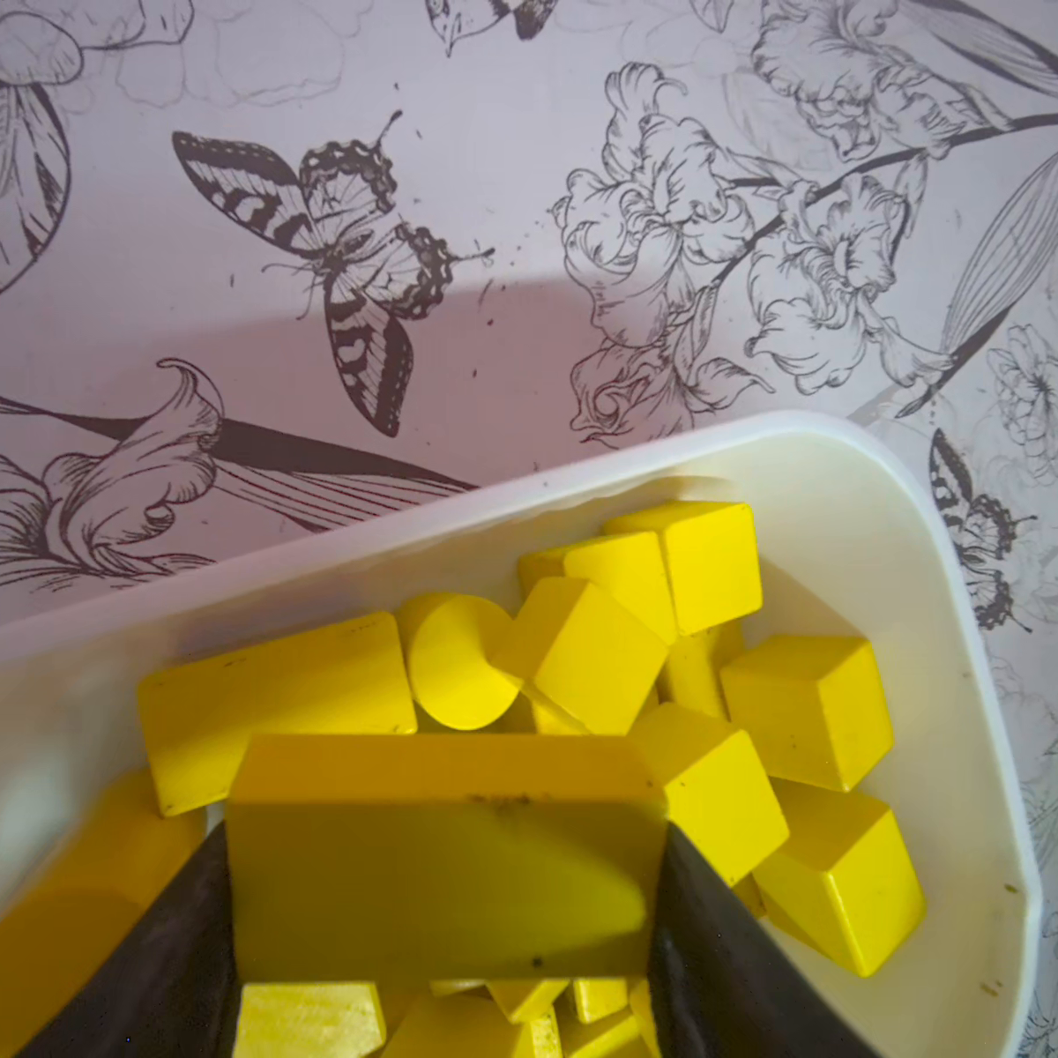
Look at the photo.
Prompt: The length of the yellow block near (435, 880) is what?
Response: Roughly 6 cm at its longest.

Prompt: Which object, the yellow block near (435, 880) or the tub near (868, 512), has more distance to the camera?
Response: The tub lies farther out.

